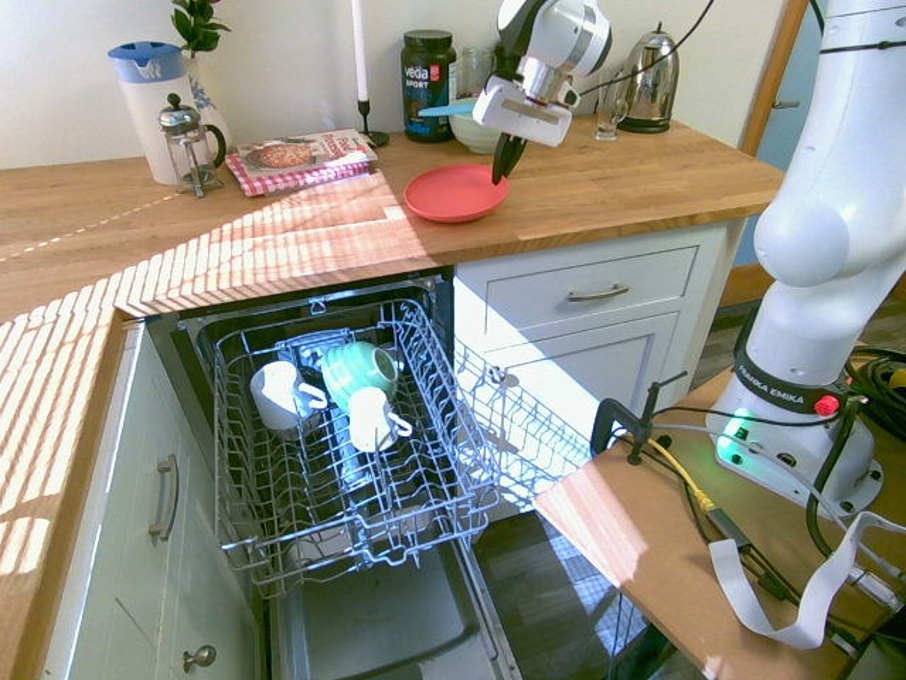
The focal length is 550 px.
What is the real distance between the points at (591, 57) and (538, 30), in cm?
9.6
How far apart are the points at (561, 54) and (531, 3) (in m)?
0.093
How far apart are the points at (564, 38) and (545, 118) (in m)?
0.199
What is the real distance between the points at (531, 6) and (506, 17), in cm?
4.9
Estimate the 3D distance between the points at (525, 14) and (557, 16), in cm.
5.1
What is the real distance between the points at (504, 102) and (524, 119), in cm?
5.6
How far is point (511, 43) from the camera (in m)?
0.809
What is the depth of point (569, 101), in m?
0.984
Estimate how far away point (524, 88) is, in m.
0.934
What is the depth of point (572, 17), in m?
0.795
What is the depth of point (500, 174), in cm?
103.6
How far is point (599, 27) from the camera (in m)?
0.811
